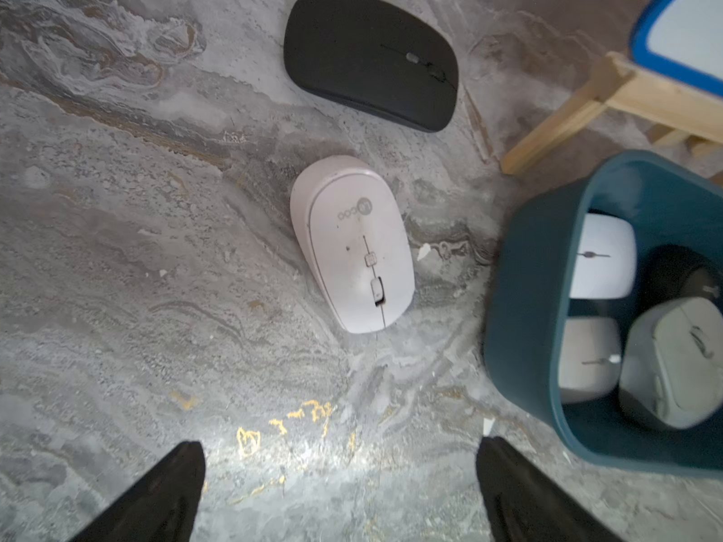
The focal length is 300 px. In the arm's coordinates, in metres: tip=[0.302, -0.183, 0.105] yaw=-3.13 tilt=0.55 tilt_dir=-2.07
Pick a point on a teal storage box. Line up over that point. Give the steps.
Teal storage box: pixel (678, 209)
Spot straight below the gripper: (298, 366)
Error right in the image ≈ 0.244 m
Error up in the image ≈ 0.090 m
Image right, in the arm's axes = (cos(yaw), sin(yaw)) = (cos(-3.13), sin(-3.13)) = (-1.000, -0.012)
Image up, in the arm's axes = (-sin(yaw), cos(yaw)) = (0.012, -1.000)
Move = error right × image right + error up × image up = 0.244 × (-1.000, -0.012) + 0.090 × (0.012, -1.000) = (-0.243, -0.093) m
Goal = tip + move = (0.302, -0.183) + (-0.243, -0.093) = (0.059, -0.276) m
Distance to move = √((-0.243)² + (-0.093)²) = 0.260 m
Already lined up (within 0.02 m)? 0.260 ≥ 0.02, so no
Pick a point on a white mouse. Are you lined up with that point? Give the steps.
White mouse: pixel (346, 219)
Spot straight below the gripper: (298, 366)
Error right in the image ≈ 0.021 m
Error up in the image ≈ 0.078 m
Image right, in the arm's axes = (cos(yaw), sin(yaw)) = (cos(-3.13), sin(-3.13)) = (-1.000, -0.012)
Image up, in the arm's axes = (-sin(yaw), cos(yaw)) = (0.012, -1.000)
Move = error right × image right + error up × image up = 0.021 × (-1.000, -0.012) + 0.078 × (0.012, -1.000) = (-0.020, -0.078) m
Goal = tip + move = (0.302, -0.183) + (-0.020, -0.078) = (0.282, -0.261) m
Distance to move = √((-0.020)² + (-0.078)²) = 0.081 m
Lined up (within 0.02 m)? 0.081 ≥ 0.02, so no
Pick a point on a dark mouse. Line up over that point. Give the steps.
Dark mouse: pixel (368, 57)
Spot straight below the gripper: (298, 366)
Error right in the image ≈ 0.036 m
Error up in the image ≈ 0.166 m
Image right, in the arm's axes = (cos(yaw), sin(yaw)) = (cos(-3.13), sin(-3.13)) = (-1.000, -0.012)
Image up, in the arm's axes = (-sin(yaw), cos(yaw)) = (0.012, -1.000)
Move = error right × image right + error up × image up = 0.036 × (-1.000, -0.012) + 0.166 × (0.012, -1.000) = (-0.034, -0.166) m
Goal = tip + move = (0.302, -0.183) + (-0.034, -0.166) = (0.268, -0.349) m
Distance to move = √((-0.034)² + (-0.166)²) = 0.169 m
Already lined up (within 0.02 m)? 0.169 ≥ 0.02, so no
